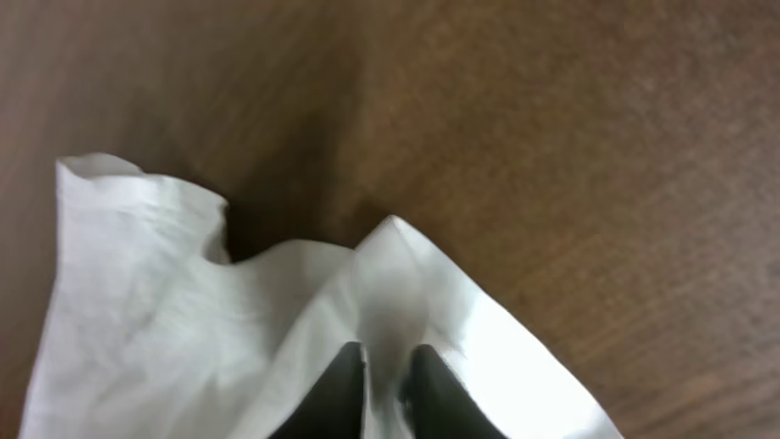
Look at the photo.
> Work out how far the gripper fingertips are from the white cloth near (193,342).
115 mm.
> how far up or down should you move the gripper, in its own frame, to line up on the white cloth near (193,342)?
Down: 49 mm.
